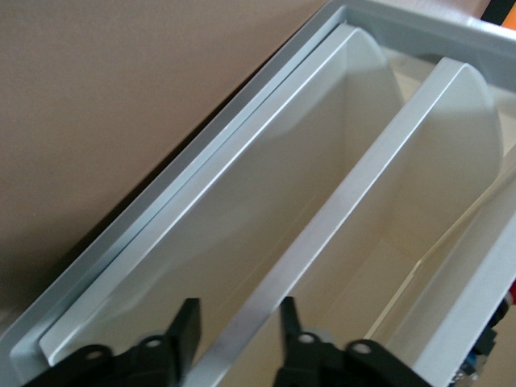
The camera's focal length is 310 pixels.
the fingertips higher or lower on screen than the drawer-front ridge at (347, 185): lower
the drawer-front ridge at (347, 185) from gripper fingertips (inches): 3.5
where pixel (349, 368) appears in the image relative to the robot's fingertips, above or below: below
